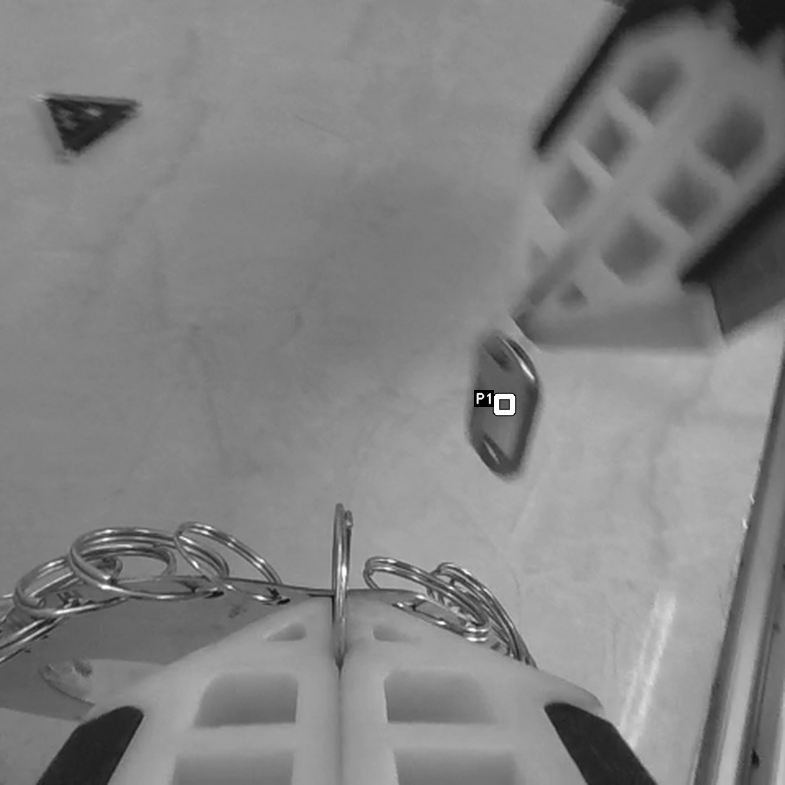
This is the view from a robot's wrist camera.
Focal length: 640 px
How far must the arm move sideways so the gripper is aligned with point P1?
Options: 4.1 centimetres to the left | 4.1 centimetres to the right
4.1 centimetres to the right
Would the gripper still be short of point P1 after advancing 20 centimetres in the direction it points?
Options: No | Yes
No
